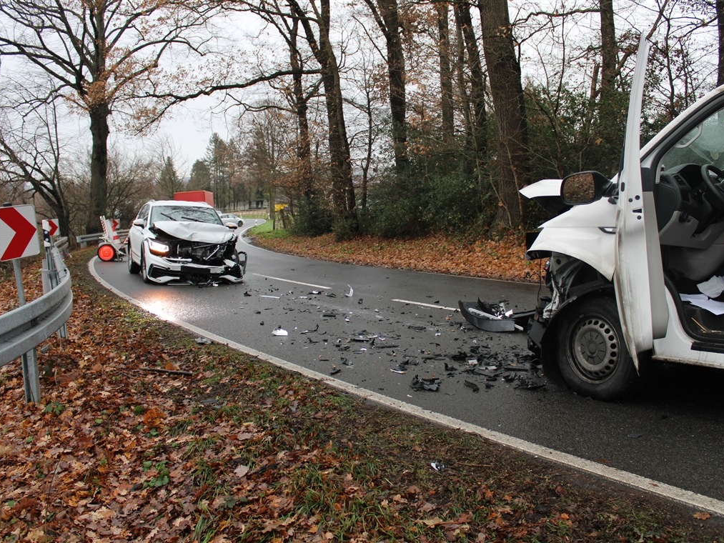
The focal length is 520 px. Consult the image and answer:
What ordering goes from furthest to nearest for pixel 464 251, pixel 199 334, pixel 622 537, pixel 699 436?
pixel 464 251 > pixel 199 334 > pixel 699 436 > pixel 622 537

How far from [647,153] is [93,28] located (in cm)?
3403

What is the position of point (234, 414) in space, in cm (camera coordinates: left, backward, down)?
(103, -425, 116)

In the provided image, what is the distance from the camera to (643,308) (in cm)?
362

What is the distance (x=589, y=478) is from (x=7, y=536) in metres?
3.35

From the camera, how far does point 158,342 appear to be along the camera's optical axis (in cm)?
695

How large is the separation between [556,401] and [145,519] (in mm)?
3157

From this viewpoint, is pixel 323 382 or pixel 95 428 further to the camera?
pixel 323 382

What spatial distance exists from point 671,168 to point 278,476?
3.80m

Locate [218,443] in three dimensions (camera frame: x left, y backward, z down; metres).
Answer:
(1.01, -3.71, 1.21)

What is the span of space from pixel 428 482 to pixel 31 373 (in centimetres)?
385

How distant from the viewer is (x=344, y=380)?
5177 mm

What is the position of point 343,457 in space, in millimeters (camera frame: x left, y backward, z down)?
(119, -3384, 1203)

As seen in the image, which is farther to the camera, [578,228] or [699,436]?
[578,228]

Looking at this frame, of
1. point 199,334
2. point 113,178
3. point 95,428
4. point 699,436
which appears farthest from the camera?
point 113,178

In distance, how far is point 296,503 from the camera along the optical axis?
2939 mm

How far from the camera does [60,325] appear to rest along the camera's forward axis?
5237 millimetres

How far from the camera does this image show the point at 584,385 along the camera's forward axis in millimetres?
4276

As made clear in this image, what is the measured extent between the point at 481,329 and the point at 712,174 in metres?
3.33

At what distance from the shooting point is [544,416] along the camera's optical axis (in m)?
4.06

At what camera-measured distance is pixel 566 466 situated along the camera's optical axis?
326 cm

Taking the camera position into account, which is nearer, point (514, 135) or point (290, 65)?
point (514, 135)

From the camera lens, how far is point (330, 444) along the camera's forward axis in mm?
3582
